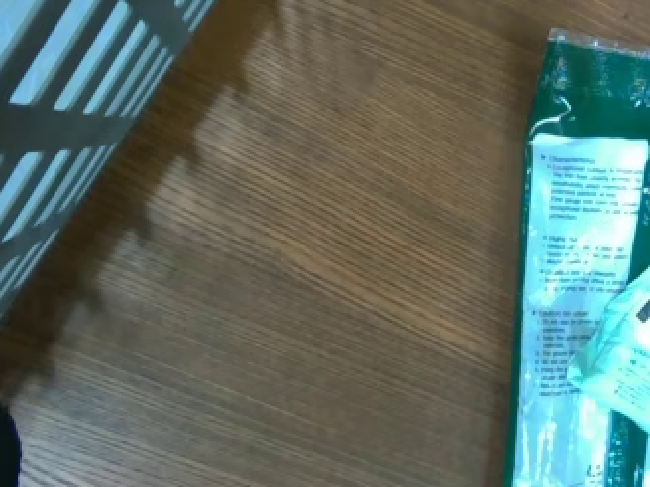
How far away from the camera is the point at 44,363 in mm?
292

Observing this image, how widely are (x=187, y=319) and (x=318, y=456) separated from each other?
0.086 metres

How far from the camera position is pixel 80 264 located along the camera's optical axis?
28.7 centimetres

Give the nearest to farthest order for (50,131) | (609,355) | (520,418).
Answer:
(50,131)
(609,355)
(520,418)

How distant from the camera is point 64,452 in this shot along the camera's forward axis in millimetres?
297

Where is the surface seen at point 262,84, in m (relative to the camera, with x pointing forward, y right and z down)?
(0.280, -0.027, -0.070)

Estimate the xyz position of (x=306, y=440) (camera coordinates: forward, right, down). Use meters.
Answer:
(0.299, -0.008, 0.089)

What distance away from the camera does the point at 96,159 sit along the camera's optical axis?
0.249 m

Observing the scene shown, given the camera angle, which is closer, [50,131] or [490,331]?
[50,131]

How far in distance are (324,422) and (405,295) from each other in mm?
68

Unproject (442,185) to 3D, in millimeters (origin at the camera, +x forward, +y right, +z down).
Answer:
(287, 54, -27)

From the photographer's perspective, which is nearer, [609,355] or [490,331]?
[609,355]

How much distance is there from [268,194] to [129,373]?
0.324ft

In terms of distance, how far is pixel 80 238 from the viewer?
0.286 meters

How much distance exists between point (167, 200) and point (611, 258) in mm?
197

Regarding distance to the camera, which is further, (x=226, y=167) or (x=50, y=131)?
(x=226, y=167)

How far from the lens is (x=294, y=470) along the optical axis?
0.985 feet

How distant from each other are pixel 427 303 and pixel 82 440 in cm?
16.3

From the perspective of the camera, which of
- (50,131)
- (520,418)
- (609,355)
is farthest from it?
(520,418)

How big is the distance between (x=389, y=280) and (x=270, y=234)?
57mm

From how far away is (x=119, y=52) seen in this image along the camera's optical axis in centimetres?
18.8

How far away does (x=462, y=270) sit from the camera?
291mm

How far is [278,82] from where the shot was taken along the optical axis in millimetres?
281
